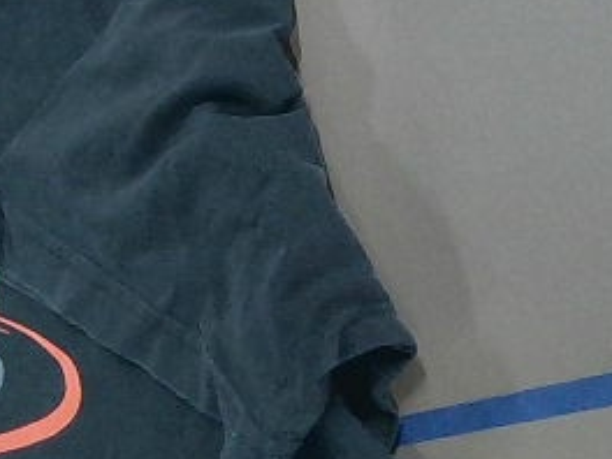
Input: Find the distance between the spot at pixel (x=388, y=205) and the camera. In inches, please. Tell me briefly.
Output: Seen from the camera, the spot at pixel (x=388, y=205) lies at a depth of 14.5 in.
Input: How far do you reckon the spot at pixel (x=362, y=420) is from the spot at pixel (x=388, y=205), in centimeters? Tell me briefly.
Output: distance from the spot at pixel (x=362, y=420) to the spot at pixel (x=388, y=205) is roughly 7.5 cm
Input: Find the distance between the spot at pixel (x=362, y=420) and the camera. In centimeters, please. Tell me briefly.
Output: The camera sees the spot at pixel (x=362, y=420) at a depth of 34.7 cm.
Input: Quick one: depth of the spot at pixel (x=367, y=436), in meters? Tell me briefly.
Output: Along the camera's viewing axis, the spot at pixel (x=367, y=436) is 0.340 m out.
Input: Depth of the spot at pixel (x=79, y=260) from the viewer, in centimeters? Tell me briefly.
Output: From the lens, the spot at pixel (x=79, y=260) is about 41.5 cm away.
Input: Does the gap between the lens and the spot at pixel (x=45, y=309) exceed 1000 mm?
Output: no
